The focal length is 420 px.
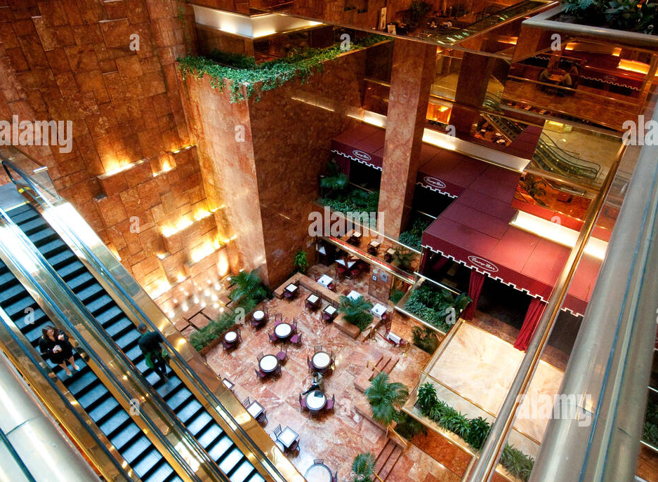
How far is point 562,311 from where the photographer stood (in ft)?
7.63

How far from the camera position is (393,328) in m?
10.7

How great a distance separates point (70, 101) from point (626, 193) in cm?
1043

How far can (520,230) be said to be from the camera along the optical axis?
8.56 metres

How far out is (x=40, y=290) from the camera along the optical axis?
21.2ft

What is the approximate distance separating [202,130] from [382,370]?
7691mm

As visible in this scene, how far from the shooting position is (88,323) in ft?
21.8

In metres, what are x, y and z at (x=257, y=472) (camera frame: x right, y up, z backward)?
(-1.18, -3.86, -6.90)

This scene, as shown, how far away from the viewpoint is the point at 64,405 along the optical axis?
18.2 feet

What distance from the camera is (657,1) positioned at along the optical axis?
594 cm

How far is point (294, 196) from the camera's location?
39.3 feet

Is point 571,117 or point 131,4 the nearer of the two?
point 571,117

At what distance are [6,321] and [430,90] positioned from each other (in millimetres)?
9656

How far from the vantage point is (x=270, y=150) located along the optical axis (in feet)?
35.1

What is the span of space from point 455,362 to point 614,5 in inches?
252

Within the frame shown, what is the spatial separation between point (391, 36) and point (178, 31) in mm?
5526

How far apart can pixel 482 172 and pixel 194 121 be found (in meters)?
7.53

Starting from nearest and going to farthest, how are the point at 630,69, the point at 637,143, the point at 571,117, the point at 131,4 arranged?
1. the point at 637,143
2. the point at 630,69
3. the point at 571,117
4. the point at 131,4

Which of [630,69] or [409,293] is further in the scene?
[409,293]

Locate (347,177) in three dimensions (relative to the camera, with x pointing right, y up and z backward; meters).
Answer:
(0.54, 1.78, -11.94)

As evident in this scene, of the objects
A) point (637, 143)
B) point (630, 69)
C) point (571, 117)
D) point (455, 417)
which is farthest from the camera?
point (455, 417)

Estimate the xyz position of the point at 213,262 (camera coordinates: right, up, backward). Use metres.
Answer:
(-3.51, -0.67, -13.08)

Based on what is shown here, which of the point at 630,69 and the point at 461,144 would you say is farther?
the point at 461,144
